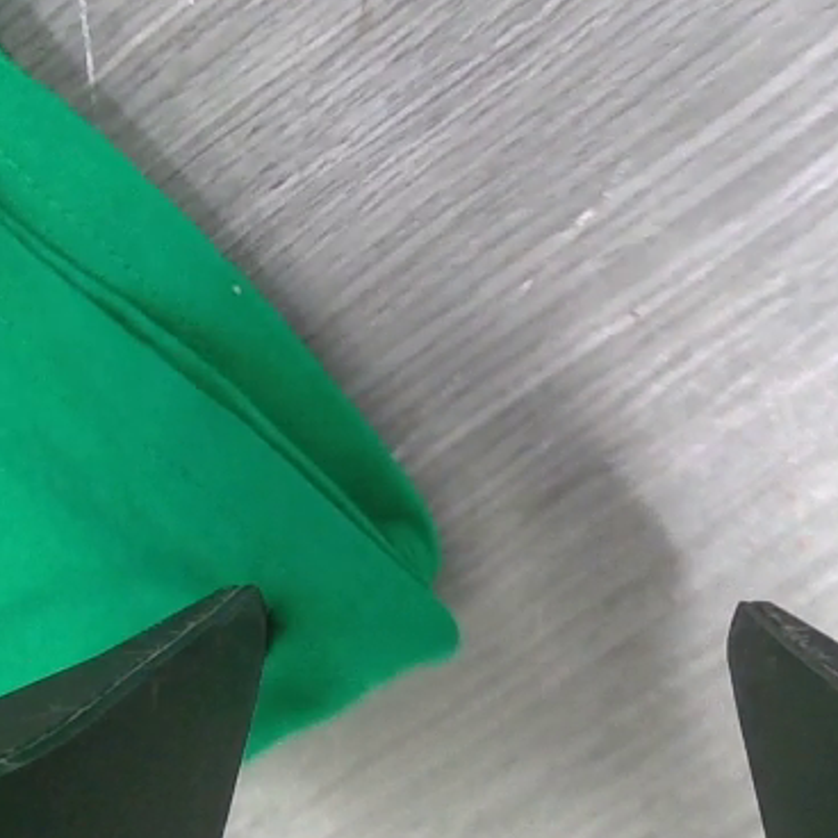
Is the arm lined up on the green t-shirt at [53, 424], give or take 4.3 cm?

no

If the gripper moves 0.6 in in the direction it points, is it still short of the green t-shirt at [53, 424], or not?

yes

